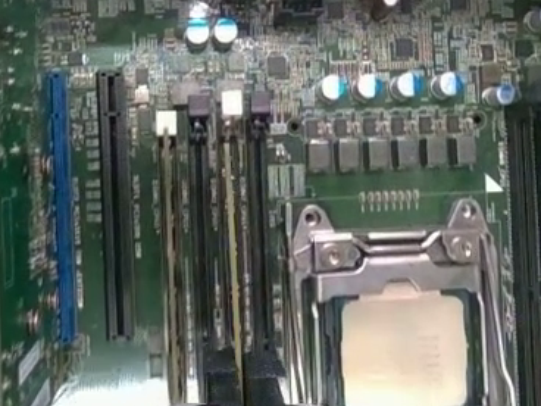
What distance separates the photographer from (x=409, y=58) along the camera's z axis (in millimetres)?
210

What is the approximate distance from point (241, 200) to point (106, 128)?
51 mm

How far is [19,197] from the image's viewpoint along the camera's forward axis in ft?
0.471

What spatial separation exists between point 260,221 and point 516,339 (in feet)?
0.334

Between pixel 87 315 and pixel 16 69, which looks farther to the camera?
pixel 87 315

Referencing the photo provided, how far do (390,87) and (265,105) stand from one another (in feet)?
0.164

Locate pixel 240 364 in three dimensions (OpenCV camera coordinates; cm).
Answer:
(-0.8, 4.1, 15.5)

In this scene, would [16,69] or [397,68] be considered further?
[397,68]

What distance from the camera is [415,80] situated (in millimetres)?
203

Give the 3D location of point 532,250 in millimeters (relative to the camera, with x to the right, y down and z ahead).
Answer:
(92, 16, 219)

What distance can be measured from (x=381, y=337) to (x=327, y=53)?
0.326ft

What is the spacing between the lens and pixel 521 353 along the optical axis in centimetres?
22.1

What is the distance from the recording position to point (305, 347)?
20.8 cm

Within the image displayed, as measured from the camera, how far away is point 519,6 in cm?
21.6

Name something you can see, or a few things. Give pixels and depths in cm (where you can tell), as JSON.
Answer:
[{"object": "processor", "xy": [410, 356], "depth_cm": 21.0}, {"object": "ram", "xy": [234, 262]}]

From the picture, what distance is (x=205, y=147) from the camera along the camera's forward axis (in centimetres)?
19.7

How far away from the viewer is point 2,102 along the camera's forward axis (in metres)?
0.128
